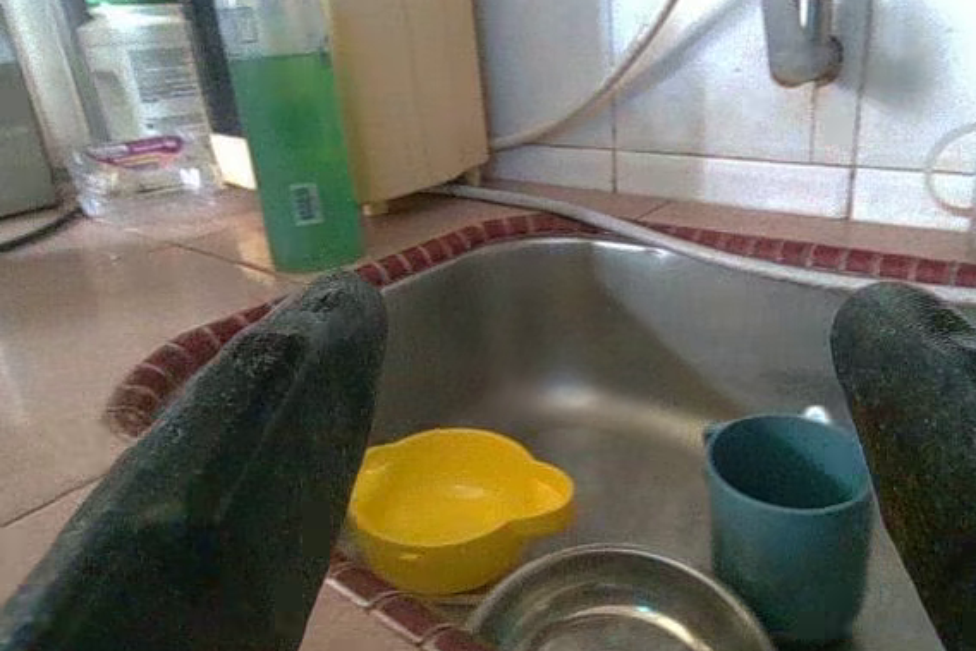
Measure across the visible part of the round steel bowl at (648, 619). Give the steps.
True span ≈ 13.6 cm
Endpoints: (469, 619), (755, 619)
Span in the image = 755 - 469 = 286 px
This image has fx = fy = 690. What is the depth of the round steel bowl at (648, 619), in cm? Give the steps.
Distance = focal length × true span / span in the image = 690 × 13.6 / 286 = 32.8 cm
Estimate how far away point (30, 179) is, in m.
0.651
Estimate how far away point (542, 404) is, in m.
0.523
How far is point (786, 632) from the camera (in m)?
0.315
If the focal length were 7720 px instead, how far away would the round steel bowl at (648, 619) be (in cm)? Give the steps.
Distance = focal length × true span / span in the image = 7720 × 13.6 / 286 = 367.1 cm
